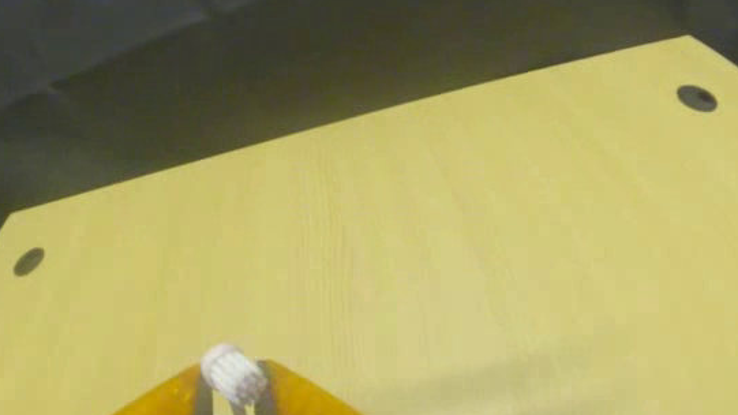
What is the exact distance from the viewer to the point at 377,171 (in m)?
0.437

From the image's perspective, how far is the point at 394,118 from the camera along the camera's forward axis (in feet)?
1.656

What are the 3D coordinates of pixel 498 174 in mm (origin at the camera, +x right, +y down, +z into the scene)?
(116, -32, 384)

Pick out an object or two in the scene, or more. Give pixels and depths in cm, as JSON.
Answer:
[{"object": "toothbrush", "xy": [233, 373], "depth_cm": 12.4}]

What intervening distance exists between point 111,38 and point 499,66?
0.464 metres

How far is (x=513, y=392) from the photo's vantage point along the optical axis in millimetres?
231

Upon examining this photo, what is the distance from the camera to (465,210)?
0.362 metres

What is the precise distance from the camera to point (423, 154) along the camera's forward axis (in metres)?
0.437

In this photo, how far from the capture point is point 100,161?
577 mm

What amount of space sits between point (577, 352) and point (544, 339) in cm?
2.5

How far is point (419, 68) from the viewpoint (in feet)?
1.610

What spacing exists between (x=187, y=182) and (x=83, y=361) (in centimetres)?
29.2

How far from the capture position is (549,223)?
0.326 meters

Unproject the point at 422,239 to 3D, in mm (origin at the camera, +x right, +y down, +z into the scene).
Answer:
(43, 27, 350)

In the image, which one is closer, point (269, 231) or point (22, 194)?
point (269, 231)

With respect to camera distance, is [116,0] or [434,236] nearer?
[434,236]

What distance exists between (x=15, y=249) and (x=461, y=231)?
0.633 meters

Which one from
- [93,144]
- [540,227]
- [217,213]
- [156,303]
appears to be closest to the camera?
[540,227]
